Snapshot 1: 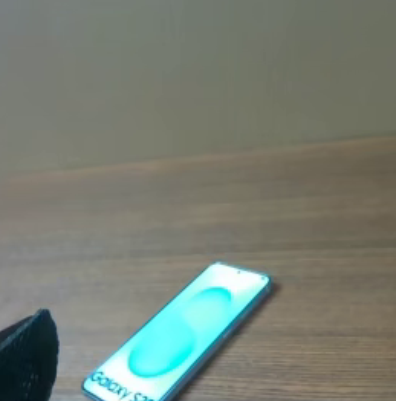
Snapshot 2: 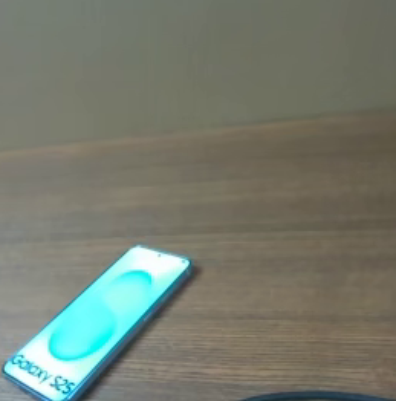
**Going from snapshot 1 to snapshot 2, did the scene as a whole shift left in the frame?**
yes

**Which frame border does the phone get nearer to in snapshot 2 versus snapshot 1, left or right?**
left

